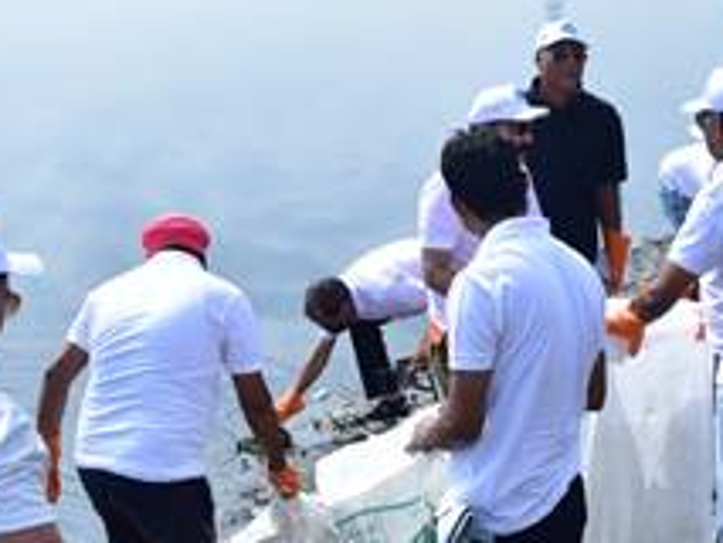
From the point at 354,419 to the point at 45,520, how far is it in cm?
648

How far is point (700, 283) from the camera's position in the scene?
475cm

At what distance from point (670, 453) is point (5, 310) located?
8.45 ft

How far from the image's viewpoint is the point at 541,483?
3.69 meters

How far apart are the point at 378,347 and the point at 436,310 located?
7.98ft

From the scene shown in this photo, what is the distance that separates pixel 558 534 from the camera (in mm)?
3760

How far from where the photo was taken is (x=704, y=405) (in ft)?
16.1

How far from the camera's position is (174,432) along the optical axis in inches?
193

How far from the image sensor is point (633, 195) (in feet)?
50.8

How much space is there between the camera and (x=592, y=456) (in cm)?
500

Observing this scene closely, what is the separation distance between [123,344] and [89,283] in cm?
795

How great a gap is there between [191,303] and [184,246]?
1.24ft

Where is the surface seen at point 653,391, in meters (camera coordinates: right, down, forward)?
(0.99, 0.41, 4.97)

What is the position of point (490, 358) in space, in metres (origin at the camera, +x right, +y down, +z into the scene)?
(0.32, 0.21, 3.62)

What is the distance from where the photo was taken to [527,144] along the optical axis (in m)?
6.27

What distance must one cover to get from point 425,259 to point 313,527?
1314 millimetres

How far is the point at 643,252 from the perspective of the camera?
13.1m

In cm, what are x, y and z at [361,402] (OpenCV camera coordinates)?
(1, 84, 963)
